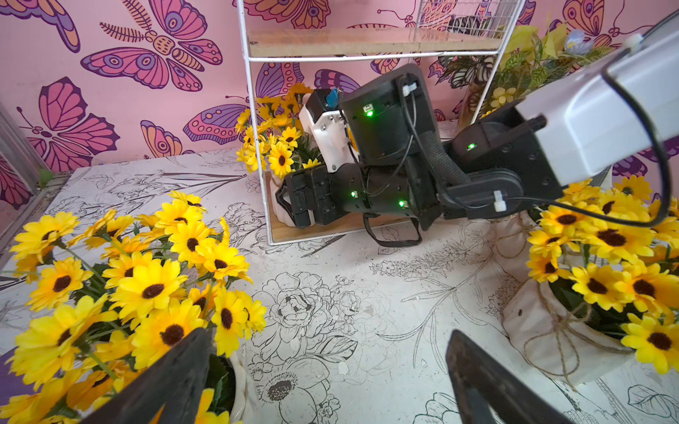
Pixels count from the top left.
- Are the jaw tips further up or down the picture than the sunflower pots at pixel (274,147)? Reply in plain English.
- In the picture, the jaw tips appear further down.
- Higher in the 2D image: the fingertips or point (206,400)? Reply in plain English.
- The fingertips are higher in the 2D image.
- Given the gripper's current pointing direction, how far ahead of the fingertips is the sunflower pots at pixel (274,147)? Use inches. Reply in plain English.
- Measured along the approach axis, the fingertips are short of the sunflower pots at pixel (274,147) by 10.2 in.
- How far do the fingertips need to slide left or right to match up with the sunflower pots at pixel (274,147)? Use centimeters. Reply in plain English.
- With respect to the gripper tips, the lateral displacement of the sunflower pots at pixel (274,147) is 7.2 cm left.
